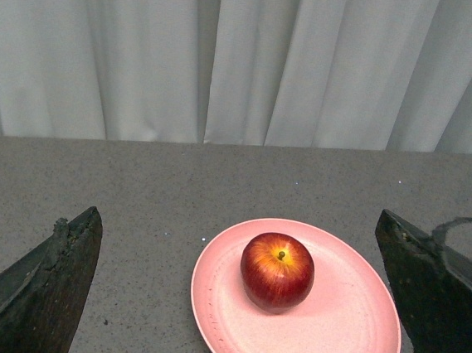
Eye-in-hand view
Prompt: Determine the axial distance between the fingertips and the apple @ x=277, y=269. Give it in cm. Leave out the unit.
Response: 15.8

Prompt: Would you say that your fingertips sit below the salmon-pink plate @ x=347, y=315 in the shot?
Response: no

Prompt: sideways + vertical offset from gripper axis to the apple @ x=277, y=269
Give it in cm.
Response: 6.3 right, 20.2 down

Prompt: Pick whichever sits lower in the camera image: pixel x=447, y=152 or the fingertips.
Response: the fingertips

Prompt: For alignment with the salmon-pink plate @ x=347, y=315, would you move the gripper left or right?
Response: right

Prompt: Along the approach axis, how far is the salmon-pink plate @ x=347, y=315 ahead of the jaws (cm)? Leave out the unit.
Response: 15.3

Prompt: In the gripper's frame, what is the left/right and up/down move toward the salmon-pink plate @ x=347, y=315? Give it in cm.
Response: 15.0 right, 27.1 down

